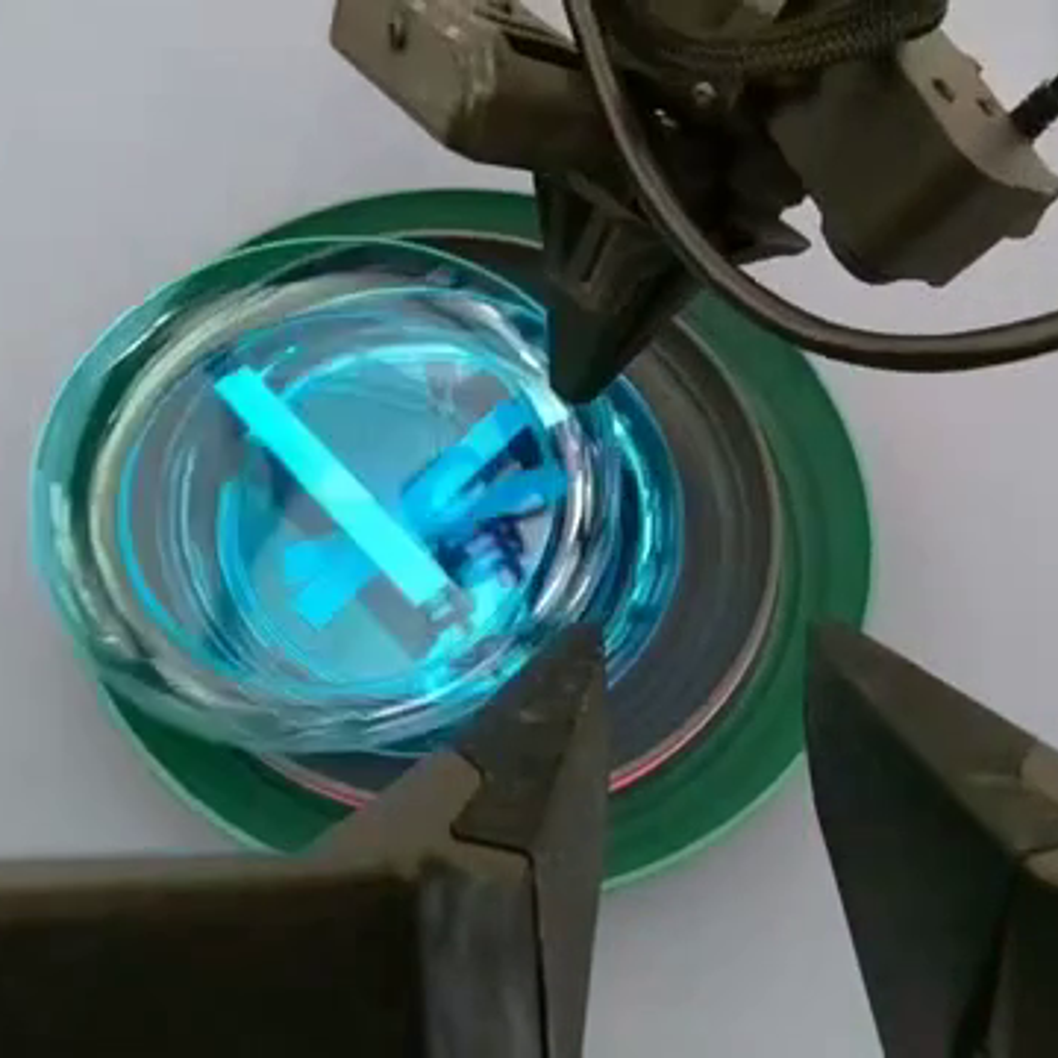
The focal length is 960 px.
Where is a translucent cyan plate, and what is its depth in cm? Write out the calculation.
Location: (336, 515)
Edge pixels: (36, 495), (680, 495)
Size in the image = 680 − 36 = 644 px
Physical size ≈ 19.9 cm
Distance from the camera = focal length × physical size / size in the image = 960 × 19.9 / 644 = 29.7 cm
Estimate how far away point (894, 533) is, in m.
0.37
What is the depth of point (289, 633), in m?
0.28
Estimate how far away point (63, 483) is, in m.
0.28
